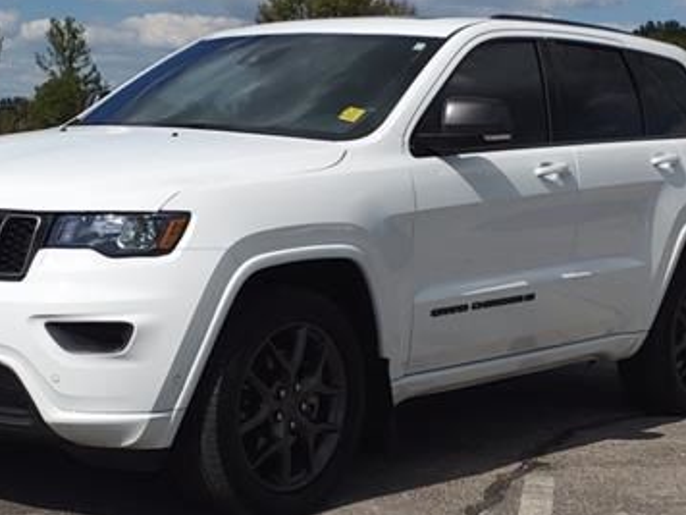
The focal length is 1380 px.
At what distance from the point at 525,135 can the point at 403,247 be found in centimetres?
103

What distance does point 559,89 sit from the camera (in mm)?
6183

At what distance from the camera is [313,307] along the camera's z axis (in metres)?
4.86

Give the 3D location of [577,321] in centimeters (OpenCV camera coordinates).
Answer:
(102, 28, 606)

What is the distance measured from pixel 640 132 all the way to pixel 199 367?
299 cm

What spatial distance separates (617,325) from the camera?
6.34 m

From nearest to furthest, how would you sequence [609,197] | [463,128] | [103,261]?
[103,261]
[463,128]
[609,197]

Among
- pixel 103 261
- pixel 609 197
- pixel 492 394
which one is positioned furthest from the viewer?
pixel 492 394

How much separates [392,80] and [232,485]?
5.87ft

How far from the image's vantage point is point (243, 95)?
5689 millimetres

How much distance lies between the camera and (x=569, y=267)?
236 inches

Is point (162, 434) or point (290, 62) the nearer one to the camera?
point (162, 434)

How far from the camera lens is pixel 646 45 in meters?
6.95

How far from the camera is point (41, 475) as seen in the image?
5502 mm

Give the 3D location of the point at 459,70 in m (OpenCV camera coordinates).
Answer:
(0.47, -0.76, 5.65)

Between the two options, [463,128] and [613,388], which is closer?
[463,128]

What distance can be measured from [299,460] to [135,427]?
30.9 inches

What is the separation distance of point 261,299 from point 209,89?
1.48 meters

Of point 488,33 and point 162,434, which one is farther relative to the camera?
point 488,33

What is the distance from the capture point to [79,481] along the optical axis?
17.8 ft

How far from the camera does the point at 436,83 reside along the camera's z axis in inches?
216

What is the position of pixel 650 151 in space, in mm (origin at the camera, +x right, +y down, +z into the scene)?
(1436, -496, 6524)

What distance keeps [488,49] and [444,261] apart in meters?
1.06
